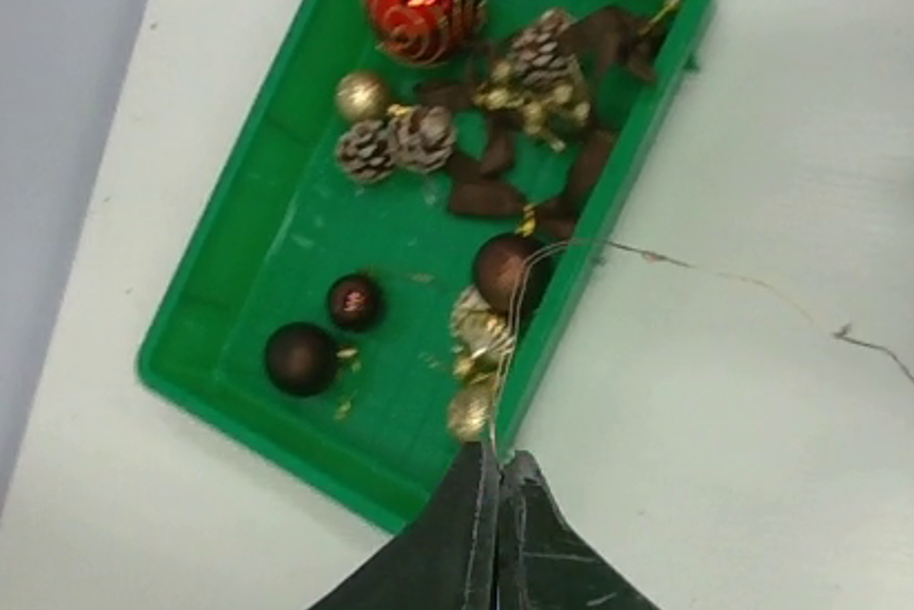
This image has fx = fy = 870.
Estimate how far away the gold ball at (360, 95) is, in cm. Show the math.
Real span: about 3.6 cm
Edges: (335, 100), (389, 91)
Span in the image = sqrt((389 - 335)^2 + (100 - 91)^2) = 55 px
Distance = focal length * real span / span in the image = 870 * 3.6 / 55 = 56.9 cm
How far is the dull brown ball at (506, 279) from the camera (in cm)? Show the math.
Real span: about 4.5 cm
Edges: (493, 307), (528, 236)
Span in the image = sqrt((528 - 493)^2 + (307 - 236)^2) = 79 px
Distance = focal length * real span / span in the image = 870 * 4.5 / 79 = 49.6 cm
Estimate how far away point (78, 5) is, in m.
0.636
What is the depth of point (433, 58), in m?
0.534
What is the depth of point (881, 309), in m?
0.453
